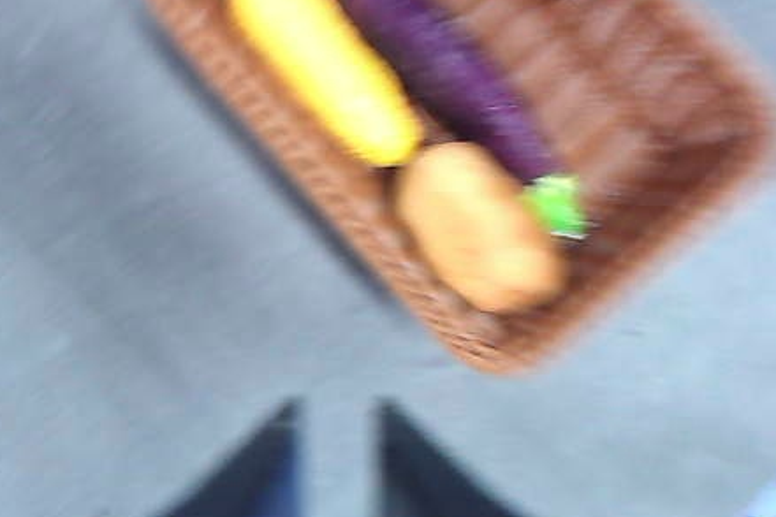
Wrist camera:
the rounded tan-brown potato at x=479, y=236 camera range - 45.8 cm
grip width for the rounded tan-brown potato at x=479, y=236 - 6.3 cm
the eggplant at x=437, y=58 camera depth - 49.6 cm
